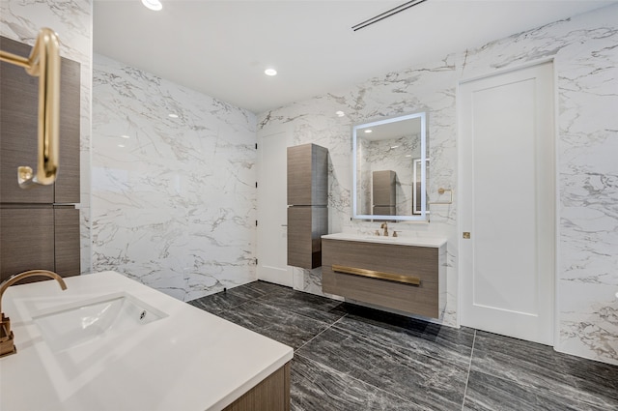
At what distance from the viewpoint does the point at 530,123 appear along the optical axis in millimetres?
2512

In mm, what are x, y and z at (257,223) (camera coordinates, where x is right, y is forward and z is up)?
(-865, 4559, -307)

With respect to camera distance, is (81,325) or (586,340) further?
(586,340)

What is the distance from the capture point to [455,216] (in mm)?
2811

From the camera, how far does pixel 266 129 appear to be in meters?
4.44

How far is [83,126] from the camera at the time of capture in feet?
6.38

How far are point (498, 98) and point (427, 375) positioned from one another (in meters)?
2.59

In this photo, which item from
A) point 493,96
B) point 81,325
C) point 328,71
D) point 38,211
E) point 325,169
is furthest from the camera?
point 325,169

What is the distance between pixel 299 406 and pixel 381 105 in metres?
3.08

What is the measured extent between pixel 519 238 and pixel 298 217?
2.35 metres

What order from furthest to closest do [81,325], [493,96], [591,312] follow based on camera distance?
[493,96]
[591,312]
[81,325]

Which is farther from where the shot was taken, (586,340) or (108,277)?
(586,340)

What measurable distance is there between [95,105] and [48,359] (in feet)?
9.28

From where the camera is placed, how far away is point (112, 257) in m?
2.92

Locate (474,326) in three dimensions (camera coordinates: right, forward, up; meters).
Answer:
(1.68, 2.76, -1.22)

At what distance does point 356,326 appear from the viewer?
2.86 metres

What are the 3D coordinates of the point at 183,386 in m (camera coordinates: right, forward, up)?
(-0.32, 0.69, -0.46)

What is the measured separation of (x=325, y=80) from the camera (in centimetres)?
342

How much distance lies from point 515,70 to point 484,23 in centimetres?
56

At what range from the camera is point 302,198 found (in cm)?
354

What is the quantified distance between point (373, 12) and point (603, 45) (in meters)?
1.87

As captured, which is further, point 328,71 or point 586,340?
point 328,71

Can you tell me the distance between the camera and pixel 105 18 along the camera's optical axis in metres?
2.29
